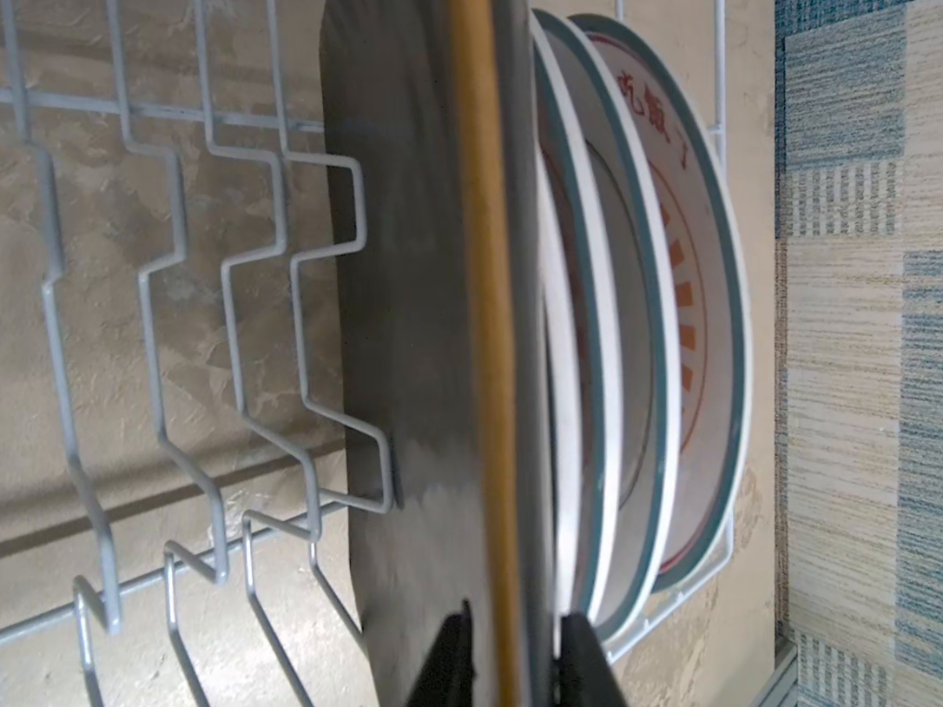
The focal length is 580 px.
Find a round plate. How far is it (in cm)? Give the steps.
Pixel: (709, 284)
Edges: (642, 40), (716, 541)
Size in pixels = sqrt((716 - 642)^2 + (541 - 40)^2) = 506 px
Actual size ≈ 13.2 cm
Distance from the camera = focal length * actual size / size in pixels = 580 * 13.2 / 506 = 15.1 cm
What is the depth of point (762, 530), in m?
0.610
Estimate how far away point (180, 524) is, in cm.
22.6
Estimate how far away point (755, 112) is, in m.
0.545
